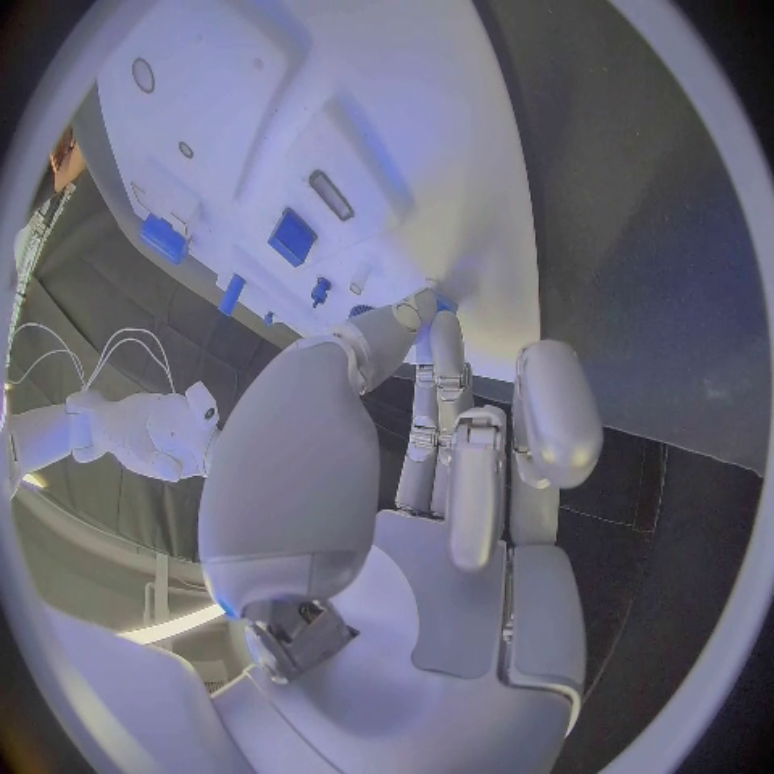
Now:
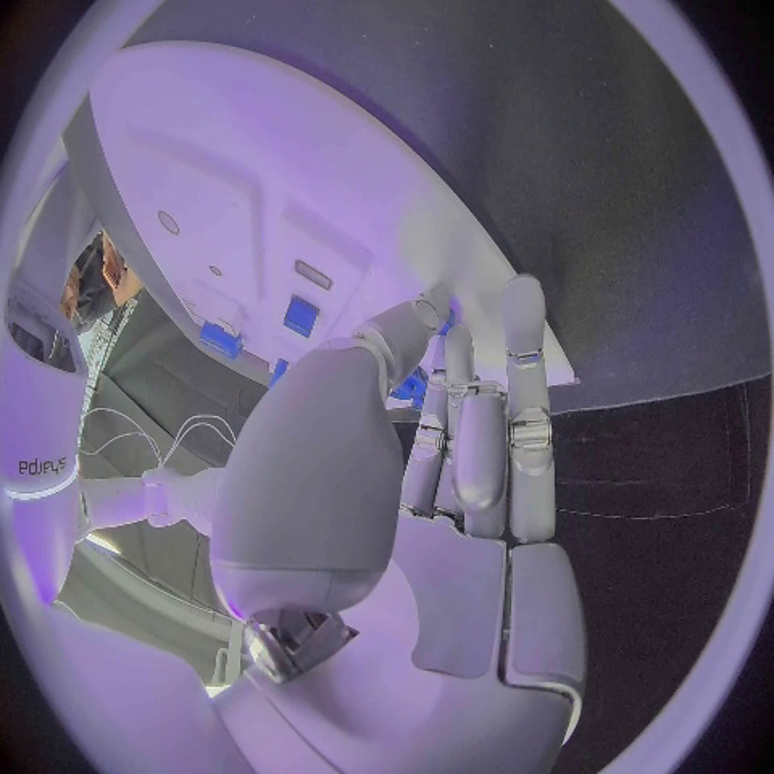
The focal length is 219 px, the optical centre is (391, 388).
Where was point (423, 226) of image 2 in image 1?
[486, 210]
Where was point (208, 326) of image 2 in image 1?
[153, 220]
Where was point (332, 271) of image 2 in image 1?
[359, 202]
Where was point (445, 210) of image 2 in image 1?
[516, 210]
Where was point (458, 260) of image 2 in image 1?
[500, 256]
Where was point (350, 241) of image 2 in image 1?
[397, 178]
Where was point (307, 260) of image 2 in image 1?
[331, 175]
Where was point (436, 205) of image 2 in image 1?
[511, 201]
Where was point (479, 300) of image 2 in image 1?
[497, 296]
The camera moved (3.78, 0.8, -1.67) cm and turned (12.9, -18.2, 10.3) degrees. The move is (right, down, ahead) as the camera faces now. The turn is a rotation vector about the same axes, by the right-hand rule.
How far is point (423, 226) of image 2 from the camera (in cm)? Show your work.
Same point in image 1: (486, 210)
Lens distortion: too large to triangulate
Depth by eye ~ 8.7 cm
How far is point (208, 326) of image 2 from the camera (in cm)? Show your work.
Same point in image 1: (153, 220)
Lens distortion: too large to triangulate
Depth by eye ~ 24.5 cm
